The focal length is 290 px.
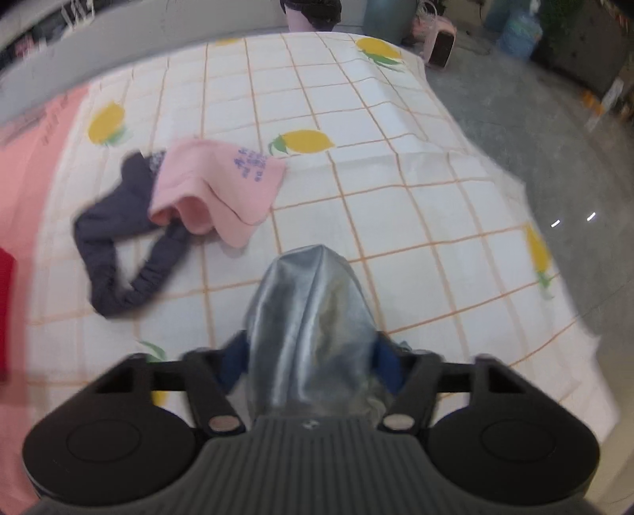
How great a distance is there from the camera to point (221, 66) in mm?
261

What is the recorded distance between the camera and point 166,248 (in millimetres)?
165

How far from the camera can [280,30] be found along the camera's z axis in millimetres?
1072

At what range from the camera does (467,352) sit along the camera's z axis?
0.524ft

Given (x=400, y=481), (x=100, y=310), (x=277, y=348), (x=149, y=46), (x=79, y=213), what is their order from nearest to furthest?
(x=400, y=481) < (x=277, y=348) < (x=100, y=310) < (x=79, y=213) < (x=149, y=46)

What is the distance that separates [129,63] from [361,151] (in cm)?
147.9

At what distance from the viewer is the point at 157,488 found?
1.57 inches

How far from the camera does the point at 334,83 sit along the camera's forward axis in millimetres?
253

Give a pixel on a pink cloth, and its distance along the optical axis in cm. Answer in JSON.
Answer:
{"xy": [216, 185], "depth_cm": 16.9}

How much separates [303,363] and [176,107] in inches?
10.29

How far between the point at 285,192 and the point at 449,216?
0.382ft

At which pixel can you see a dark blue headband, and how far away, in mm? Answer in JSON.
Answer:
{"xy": [118, 246], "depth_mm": 174}

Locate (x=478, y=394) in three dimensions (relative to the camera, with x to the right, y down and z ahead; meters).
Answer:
(0.042, 0.032, 0.061)

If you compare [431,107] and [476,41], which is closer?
[431,107]

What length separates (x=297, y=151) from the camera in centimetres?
21.1

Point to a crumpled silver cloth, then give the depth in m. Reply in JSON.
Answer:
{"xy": [312, 317], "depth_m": 0.115}

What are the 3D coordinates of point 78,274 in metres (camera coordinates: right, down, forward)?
(-0.167, 0.005, 0.164)

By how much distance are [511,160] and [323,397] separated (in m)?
1.067

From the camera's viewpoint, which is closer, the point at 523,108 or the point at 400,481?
the point at 400,481

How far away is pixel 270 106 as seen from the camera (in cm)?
23.6
